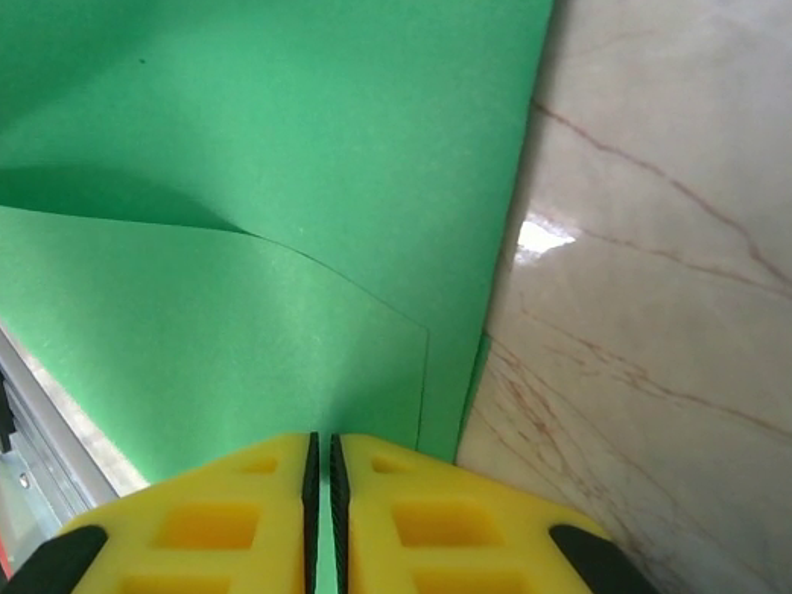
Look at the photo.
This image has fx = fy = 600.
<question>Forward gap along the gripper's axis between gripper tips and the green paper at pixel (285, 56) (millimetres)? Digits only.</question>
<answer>9</answer>
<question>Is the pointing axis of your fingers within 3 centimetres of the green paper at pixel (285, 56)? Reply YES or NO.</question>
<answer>NO</answer>
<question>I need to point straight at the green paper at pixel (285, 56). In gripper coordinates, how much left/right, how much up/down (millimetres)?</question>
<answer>left 5, up 60</answer>
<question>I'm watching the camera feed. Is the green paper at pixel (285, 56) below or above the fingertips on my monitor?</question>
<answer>above</answer>
